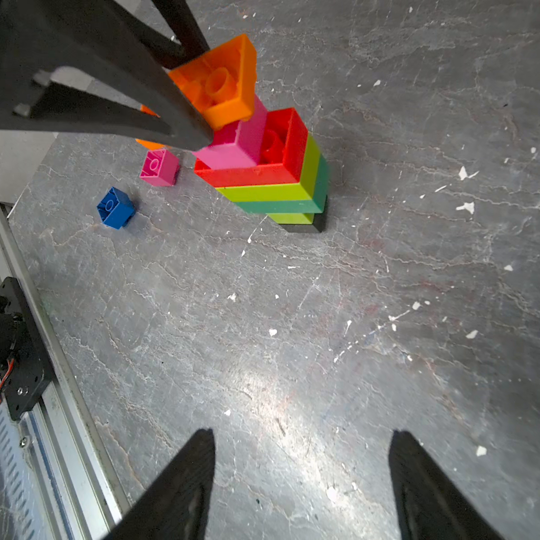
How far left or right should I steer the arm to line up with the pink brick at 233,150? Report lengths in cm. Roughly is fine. Just about 4 cm to the left.
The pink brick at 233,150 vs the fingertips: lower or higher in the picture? The pink brick at 233,150 is higher in the picture.
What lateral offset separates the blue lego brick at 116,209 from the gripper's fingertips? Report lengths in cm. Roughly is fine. Roughly 22 cm to the left for the blue lego brick at 116,209.
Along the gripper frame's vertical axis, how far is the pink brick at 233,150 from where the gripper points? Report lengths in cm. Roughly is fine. For the arm to point straight at the pink brick at 233,150, its up/down shift in the gripper's frame is 7 cm up.
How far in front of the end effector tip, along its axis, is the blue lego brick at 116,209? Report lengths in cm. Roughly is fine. It's 28 cm.
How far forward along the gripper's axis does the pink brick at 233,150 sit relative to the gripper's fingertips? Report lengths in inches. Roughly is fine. Looks like 4 in.
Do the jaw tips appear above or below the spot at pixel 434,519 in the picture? In the picture, the jaw tips are above the spot at pixel 434,519.
